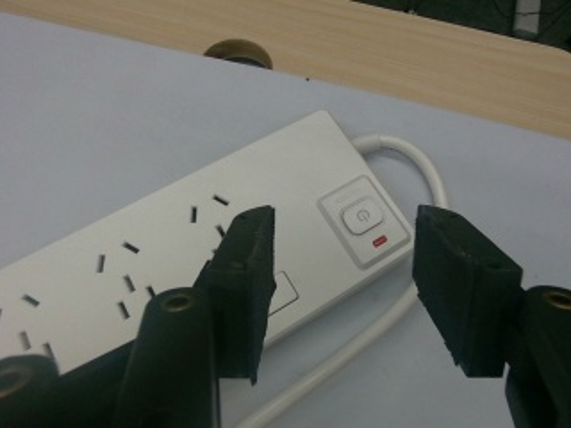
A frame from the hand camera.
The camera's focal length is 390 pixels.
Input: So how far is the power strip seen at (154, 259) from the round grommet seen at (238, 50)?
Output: 17.2 cm
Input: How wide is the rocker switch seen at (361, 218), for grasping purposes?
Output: 1.8 cm
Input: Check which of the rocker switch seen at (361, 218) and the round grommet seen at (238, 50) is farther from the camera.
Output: the round grommet
